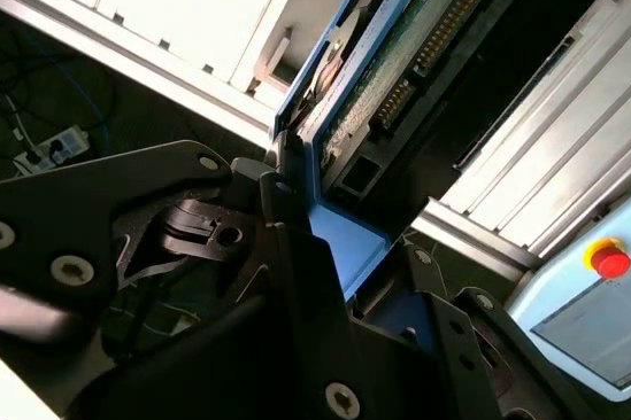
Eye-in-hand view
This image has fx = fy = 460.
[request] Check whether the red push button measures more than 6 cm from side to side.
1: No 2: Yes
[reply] 1
